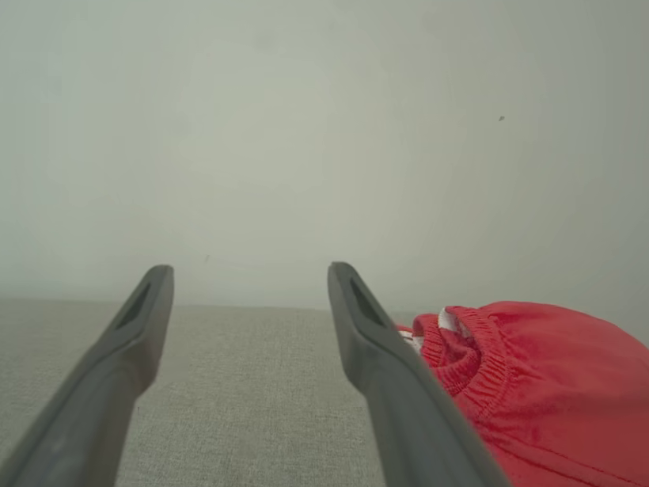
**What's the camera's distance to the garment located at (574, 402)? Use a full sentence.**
The garment located at (574, 402) appears at a camera distance of 23.0 centimeters.

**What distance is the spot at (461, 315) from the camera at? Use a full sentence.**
The camera is separated from the spot at (461, 315) by 29.2 centimeters.

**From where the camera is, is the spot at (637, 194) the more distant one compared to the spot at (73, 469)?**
yes

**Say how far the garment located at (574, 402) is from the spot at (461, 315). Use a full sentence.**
The estimated distance from the spot at (461, 315) to the garment located at (574, 402) is 8.4 centimeters.

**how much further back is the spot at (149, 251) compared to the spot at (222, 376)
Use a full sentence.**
Seen from the camera, the spot at (149, 251) lies further off than the spot at (222, 376) by about 25.2 centimeters.

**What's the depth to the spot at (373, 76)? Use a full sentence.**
The scene depth at the spot at (373, 76) is 50.2 centimeters.

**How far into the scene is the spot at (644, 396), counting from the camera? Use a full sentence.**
The distance between the camera and the spot at (644, 396) comes out to 23.7 centimeters.

